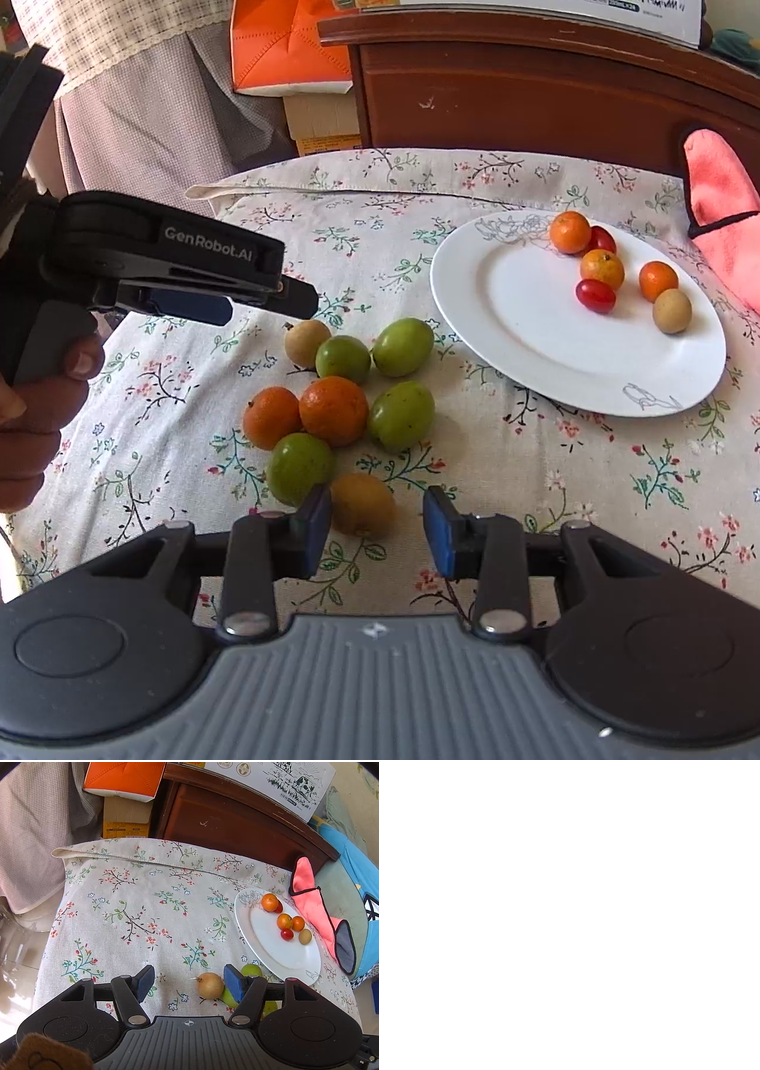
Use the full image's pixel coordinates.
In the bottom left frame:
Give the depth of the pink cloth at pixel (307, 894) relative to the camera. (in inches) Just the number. 14.6
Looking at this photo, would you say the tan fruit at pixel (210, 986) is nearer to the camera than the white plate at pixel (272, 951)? yes
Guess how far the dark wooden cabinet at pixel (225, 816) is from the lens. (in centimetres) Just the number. 27.8
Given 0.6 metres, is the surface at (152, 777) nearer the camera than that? yes
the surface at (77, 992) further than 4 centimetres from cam yes
